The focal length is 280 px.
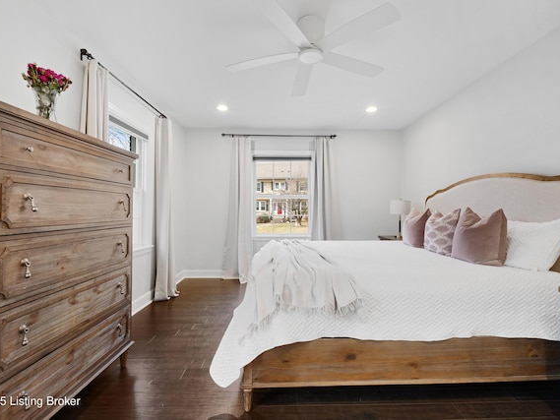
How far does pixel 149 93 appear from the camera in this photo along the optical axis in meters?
3.29

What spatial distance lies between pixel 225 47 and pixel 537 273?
2810mm

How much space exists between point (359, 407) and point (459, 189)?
2.46m

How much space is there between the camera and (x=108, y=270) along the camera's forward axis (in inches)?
69.7

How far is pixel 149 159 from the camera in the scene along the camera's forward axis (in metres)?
3.59

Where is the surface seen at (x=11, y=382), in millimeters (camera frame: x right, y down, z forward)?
(-1085, 697, 1147)

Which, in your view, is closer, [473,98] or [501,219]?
[501,219]

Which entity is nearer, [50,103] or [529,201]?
[50,103]

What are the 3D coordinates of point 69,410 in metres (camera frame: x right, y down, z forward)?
(-1.18, 1.13, 1.58)

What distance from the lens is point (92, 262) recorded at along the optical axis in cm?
162

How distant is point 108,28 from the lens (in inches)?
83.3

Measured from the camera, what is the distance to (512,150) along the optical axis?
2.47 m

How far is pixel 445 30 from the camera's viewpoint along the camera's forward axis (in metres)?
2.07

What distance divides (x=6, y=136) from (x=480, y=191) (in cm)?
340

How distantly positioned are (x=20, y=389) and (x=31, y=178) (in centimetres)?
89

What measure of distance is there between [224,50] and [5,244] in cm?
207

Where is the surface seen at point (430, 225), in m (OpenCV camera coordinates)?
(1.47, 0.15, 2.68)

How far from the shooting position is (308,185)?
16.1 feet

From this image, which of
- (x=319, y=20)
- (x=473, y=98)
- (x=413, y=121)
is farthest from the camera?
(x=413, y=121)

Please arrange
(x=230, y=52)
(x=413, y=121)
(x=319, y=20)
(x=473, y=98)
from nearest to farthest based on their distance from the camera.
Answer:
(x=319, y=20), (x=230, y=52), (x=473, y=98), (x=413, y=121)

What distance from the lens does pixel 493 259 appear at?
1965 mm

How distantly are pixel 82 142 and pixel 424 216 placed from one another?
3.12 m
